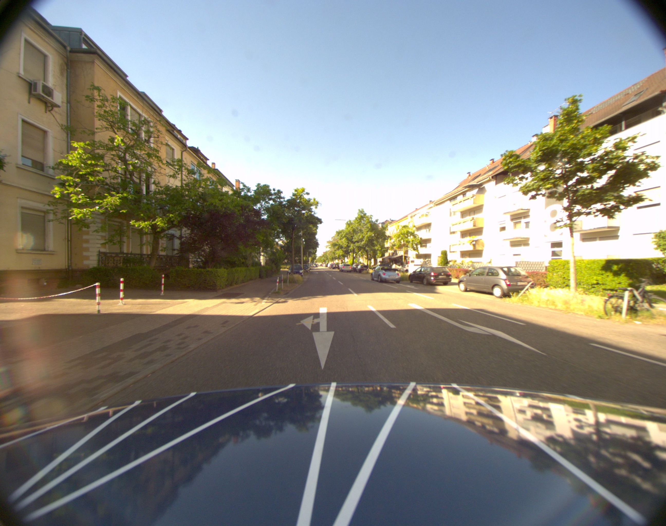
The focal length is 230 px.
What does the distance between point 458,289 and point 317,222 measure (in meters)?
11.3

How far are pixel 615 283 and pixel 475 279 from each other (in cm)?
514

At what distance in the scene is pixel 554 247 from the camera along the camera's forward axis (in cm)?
2075

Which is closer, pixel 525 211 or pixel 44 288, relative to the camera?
pixel 44 288

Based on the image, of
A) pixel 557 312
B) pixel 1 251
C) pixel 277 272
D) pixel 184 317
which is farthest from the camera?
pixel 277 272

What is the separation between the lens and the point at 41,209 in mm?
10694

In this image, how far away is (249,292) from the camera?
13469 millimetres

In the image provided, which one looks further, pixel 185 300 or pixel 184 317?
pixel 185 300

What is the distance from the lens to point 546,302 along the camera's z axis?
8730 mm

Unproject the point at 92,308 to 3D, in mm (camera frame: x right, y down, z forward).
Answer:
(-8412, 1507, 8142)

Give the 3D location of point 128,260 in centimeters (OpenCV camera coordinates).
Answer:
(-1068, -26, 1211)

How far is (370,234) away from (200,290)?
28.9 meters

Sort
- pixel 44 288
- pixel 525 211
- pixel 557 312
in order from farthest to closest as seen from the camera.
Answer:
pixel 525 211 > pixel 44 288 > pixel 557 312

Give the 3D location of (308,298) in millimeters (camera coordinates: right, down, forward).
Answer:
(-1305, 1632, 11745)

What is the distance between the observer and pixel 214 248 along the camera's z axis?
449 inches

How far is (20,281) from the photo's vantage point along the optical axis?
9901 mm

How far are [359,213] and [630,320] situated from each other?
33309mm

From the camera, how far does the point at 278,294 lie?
12600 mm

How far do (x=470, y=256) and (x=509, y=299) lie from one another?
886 inches

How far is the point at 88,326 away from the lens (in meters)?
6.12

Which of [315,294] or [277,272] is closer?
[315,294]

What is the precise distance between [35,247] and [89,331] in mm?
9268

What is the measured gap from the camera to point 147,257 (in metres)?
15.7
